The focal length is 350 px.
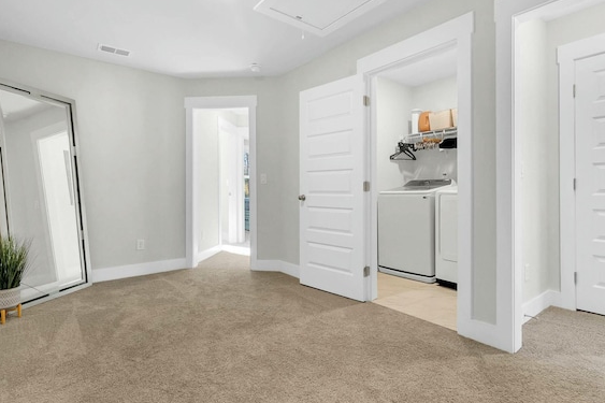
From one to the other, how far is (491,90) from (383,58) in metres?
0.98

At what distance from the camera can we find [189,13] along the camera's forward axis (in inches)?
107

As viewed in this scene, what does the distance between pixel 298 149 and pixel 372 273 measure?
1.64m

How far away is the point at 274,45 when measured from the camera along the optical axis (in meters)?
3.34

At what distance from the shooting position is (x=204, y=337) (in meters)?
2.28

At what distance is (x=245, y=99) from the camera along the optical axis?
4.28m

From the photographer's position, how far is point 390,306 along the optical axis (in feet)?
9.67

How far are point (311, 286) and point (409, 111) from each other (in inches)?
114

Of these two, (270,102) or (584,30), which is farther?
(270,102)

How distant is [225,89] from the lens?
4317 mm

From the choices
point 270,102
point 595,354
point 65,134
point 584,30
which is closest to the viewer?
point 595,354

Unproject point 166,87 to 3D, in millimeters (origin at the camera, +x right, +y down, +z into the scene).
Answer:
(-1636, -1366, 4207)

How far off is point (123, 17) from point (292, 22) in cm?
135

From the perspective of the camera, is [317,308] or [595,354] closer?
[595,354]

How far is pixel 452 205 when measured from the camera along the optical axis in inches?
139

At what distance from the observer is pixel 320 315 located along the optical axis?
2.71m

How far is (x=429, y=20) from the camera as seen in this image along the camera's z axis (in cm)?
249

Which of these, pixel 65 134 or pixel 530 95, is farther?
pixel 65 134

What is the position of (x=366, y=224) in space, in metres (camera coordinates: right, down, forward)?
(0.56, 0.20, 3.06)

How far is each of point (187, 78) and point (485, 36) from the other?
3385 mm

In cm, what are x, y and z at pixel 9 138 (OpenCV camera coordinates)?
(-244, -53, 293)

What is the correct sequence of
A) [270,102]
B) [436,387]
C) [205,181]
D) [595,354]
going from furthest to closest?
[205,181] > [270,102] > [595,354] > [436,387]

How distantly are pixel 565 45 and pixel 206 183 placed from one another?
14.7 ft
